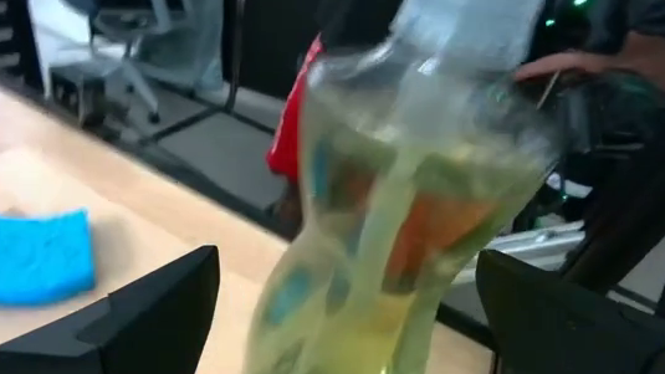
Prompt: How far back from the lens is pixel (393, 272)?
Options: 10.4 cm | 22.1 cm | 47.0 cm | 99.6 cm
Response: 10.4 cm

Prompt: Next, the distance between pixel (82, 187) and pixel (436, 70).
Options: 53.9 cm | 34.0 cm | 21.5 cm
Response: 34.0 cm

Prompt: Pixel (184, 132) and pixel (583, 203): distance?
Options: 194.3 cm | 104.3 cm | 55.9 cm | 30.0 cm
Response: 194.3 cm

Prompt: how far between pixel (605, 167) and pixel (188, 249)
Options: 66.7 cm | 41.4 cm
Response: 41.4 cm

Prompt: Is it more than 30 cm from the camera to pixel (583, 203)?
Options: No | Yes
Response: Yes

